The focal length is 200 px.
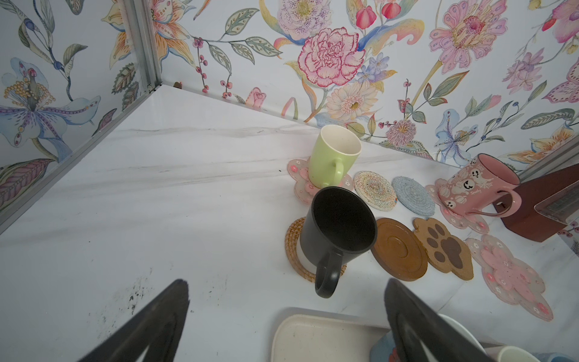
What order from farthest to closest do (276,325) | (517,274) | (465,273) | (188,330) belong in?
1. (517,274)
2. (465,273)
3. (276,325)
4. (188,330)

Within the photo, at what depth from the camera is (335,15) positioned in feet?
1.483

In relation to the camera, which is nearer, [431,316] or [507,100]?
[431,316]

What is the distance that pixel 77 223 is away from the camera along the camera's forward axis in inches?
10.64

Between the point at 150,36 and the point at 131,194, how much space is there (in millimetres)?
386

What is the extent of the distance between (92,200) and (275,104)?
0.450 m

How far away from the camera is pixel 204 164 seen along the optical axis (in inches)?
15.37

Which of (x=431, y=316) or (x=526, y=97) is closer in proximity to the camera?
(x=431, y=316)

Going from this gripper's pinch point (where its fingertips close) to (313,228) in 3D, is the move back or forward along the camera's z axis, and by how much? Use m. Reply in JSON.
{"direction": "forward", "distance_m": 0.145}

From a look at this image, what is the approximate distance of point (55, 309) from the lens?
214mm

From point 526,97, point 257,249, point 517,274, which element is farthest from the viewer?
point 526,97

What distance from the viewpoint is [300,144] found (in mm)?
510

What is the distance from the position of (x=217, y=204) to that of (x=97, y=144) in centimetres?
23.6

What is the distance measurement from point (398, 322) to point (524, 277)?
1.851ft

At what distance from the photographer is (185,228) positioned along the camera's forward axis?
30.3 centimetres

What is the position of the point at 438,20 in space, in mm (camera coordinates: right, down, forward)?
(334, -321, 447)

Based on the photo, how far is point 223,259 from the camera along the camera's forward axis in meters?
0.290

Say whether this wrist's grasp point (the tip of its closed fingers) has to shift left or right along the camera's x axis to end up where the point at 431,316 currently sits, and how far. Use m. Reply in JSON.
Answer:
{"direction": "right", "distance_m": 0.050}

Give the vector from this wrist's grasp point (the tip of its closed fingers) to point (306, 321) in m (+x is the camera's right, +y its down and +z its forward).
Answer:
(0.026, 0.125, 0.168)

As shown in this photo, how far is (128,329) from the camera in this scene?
2.59 inches

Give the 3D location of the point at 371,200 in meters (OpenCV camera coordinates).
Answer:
(0.183, 0.049, 0.439)

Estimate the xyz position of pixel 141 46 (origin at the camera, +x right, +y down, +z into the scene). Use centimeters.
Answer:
(-34.8, -28.9, 48.6)

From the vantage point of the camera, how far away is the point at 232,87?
0.567m

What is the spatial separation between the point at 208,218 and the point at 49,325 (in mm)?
182

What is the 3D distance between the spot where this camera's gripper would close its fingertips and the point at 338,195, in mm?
209

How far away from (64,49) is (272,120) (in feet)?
1.291

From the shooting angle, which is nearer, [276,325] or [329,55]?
[276,325]
